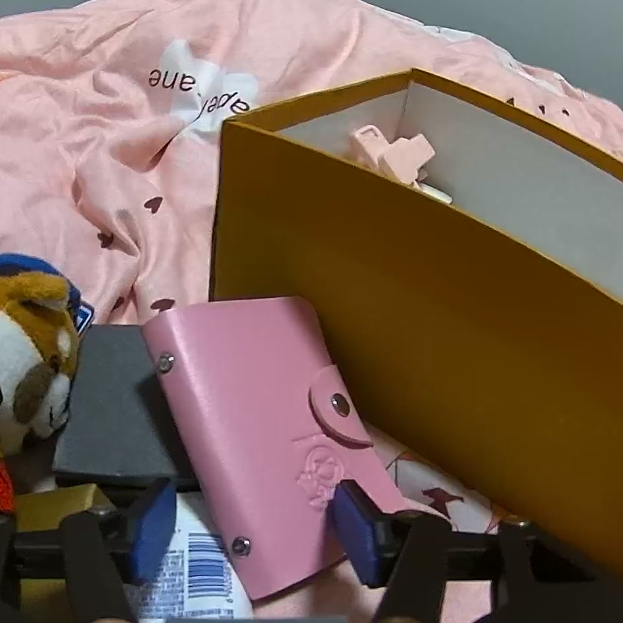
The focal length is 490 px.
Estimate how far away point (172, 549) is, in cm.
15.3
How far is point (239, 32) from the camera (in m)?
0.387
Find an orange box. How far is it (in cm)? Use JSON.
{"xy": [494, 351], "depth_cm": 16.0}
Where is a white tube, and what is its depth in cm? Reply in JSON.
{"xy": [193, 568], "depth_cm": 14.8}
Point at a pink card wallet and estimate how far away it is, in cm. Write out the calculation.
Position in the image: (265, 416)
Edge pixels: (204, 303), (338, 559)
Apparent size = sqrt((338 - 204)**2 + (559 - 303)**2) = 289 px
Actual size ~ 10.2 cm
Depth = focal length * actual size / apparent size = 490 * 10.2 / 289 = 17.3 cm
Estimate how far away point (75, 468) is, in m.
0.167
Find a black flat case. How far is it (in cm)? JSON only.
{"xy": [117, 416], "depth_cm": 18.1}
